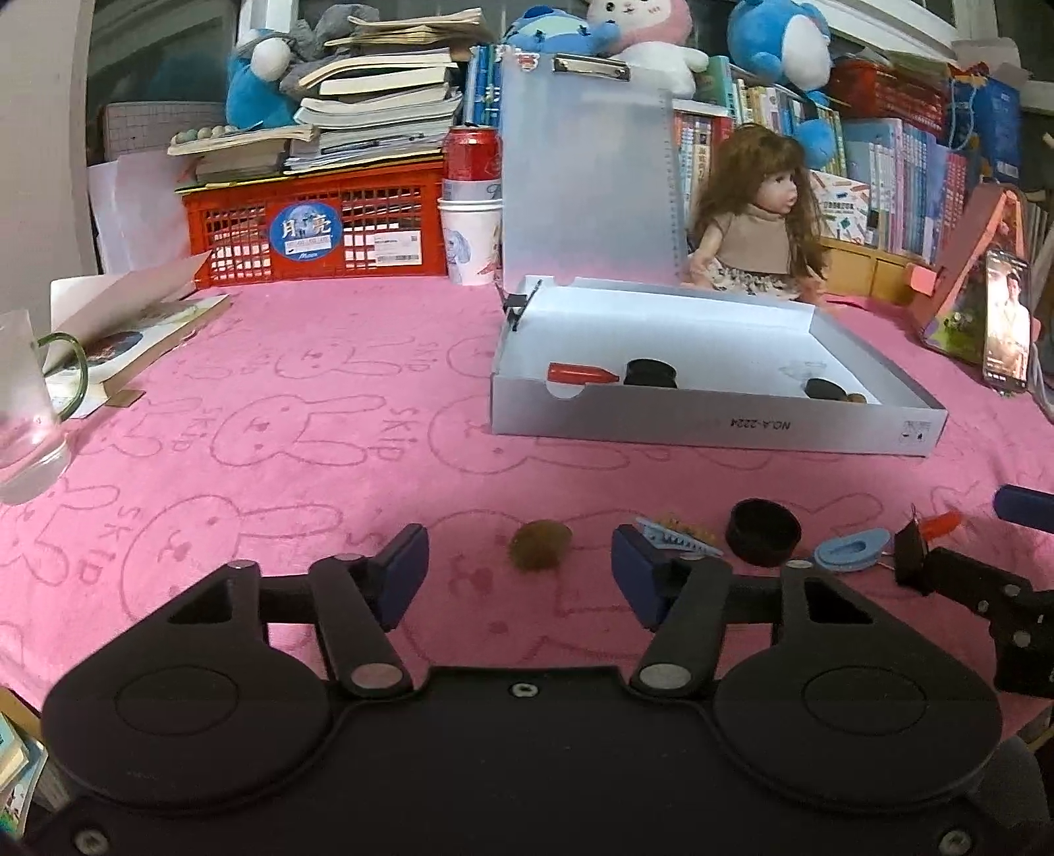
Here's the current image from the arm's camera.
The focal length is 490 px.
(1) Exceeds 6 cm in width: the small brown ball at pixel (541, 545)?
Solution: No
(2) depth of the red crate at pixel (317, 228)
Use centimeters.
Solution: 56.5 cm
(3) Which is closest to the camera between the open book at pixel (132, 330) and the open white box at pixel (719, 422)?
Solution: The open white box
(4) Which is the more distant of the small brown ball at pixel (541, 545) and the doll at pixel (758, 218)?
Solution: The doll
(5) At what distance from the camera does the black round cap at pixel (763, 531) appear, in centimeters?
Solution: 19.0 cm
